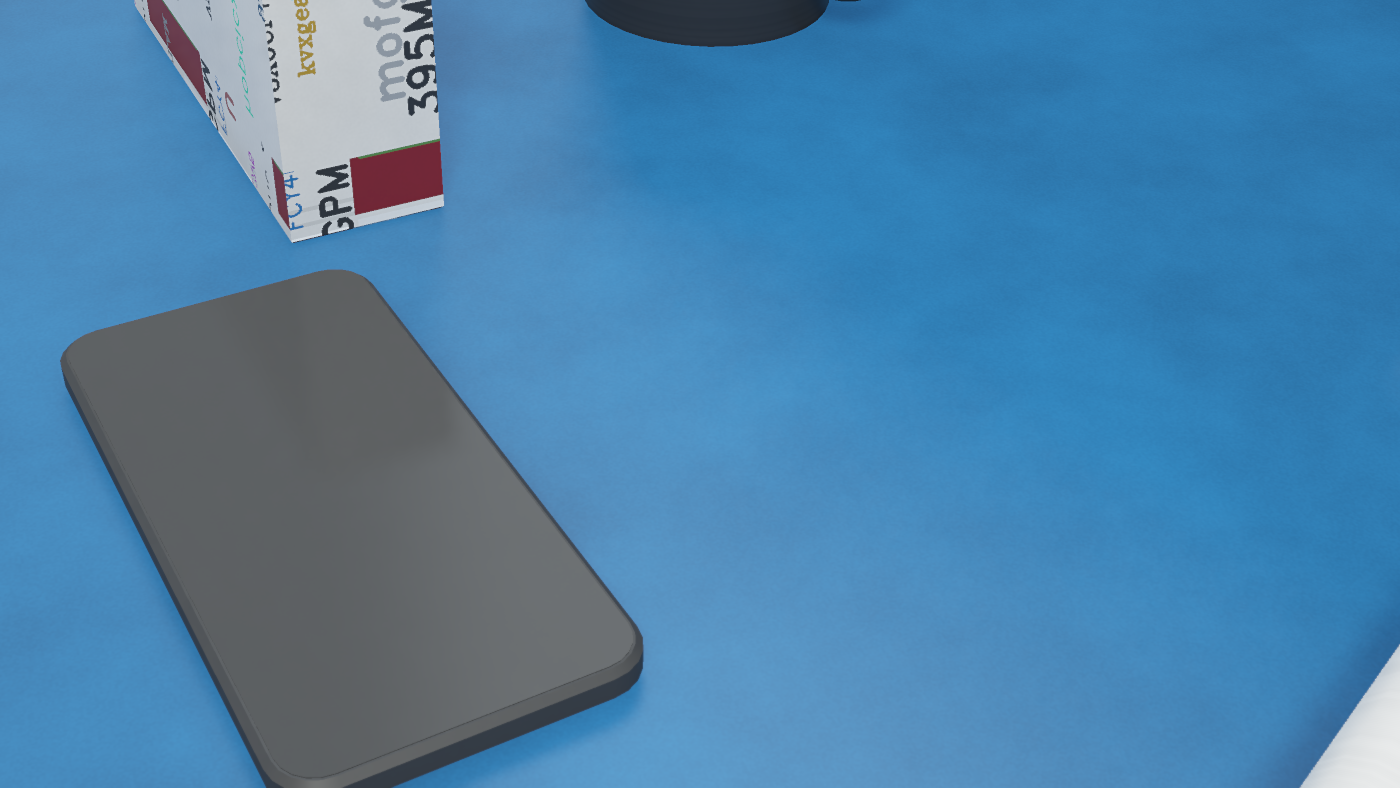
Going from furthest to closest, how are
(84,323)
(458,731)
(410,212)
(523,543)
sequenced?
(410,212)
(84,323)
(523,543)
(458,731)

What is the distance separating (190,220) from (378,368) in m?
0.10

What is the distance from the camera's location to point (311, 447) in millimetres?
383

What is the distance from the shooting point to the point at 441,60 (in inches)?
21.46

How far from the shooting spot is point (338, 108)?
17.54 inches

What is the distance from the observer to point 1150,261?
46.8cm

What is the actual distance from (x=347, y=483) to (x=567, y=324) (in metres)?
0.08

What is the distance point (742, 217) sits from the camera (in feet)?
1.57

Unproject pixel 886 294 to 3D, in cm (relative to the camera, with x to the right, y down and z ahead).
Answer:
(4.7, -2.5, 45.2)

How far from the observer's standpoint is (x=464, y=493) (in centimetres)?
37.3

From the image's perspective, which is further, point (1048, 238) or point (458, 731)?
point (1048, 238)

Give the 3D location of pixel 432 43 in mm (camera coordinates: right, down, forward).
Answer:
(-67, -87, 448)

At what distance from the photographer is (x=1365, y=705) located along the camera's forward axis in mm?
317

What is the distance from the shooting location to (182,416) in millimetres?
390

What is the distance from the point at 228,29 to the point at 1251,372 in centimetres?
26.8

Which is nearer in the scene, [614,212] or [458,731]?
[458,731]

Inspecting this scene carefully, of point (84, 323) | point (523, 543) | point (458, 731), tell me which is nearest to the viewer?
point (458, 731)

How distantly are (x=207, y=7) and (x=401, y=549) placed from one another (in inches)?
7.45

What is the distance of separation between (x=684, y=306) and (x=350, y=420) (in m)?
0.09

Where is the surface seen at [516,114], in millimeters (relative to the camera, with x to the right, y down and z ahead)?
(-53, -81, 520)

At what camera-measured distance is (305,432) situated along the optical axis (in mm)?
387

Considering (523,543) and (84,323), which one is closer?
(523,543)

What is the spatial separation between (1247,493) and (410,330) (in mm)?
197
